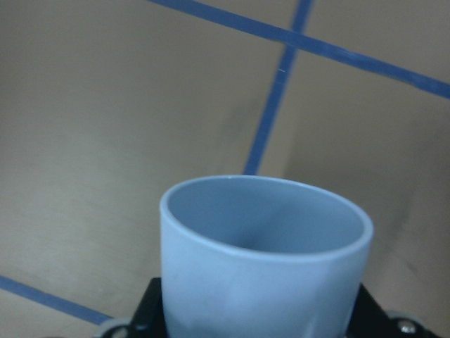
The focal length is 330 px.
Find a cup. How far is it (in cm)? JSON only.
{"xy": [264, 255], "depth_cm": 10.0}
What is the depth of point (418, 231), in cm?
23.3
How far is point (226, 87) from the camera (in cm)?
23.3
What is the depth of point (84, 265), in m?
0.245
